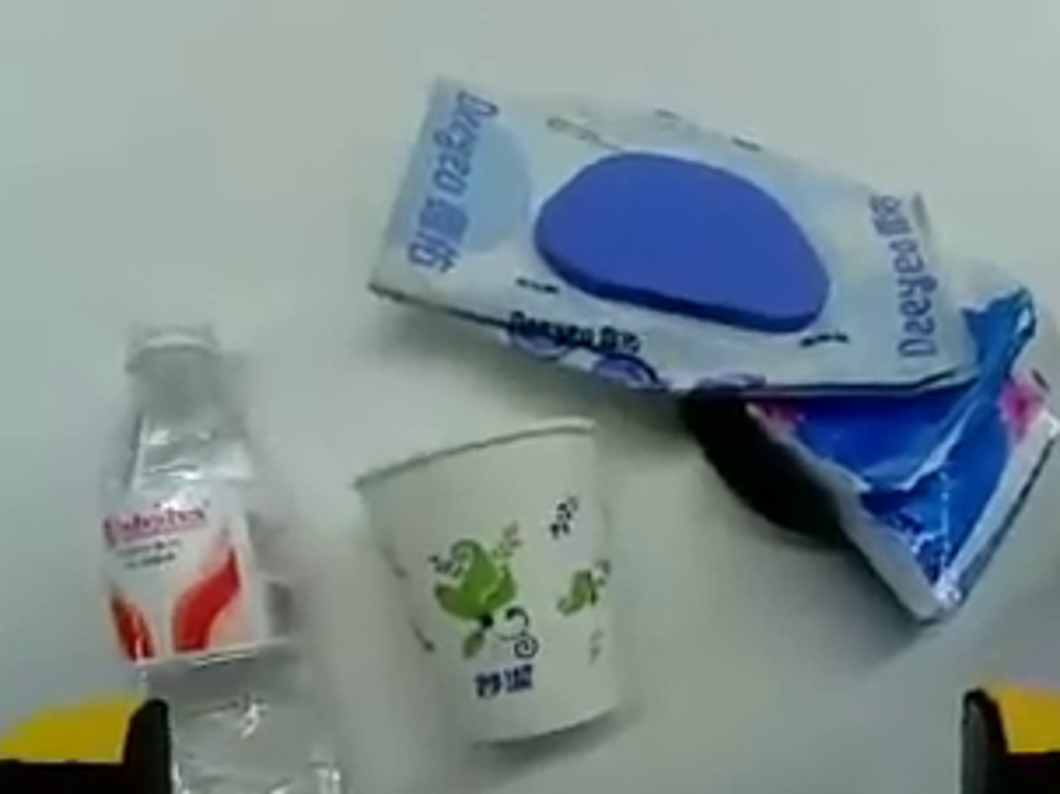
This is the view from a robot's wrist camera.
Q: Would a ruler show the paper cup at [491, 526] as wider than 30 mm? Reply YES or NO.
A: YES.
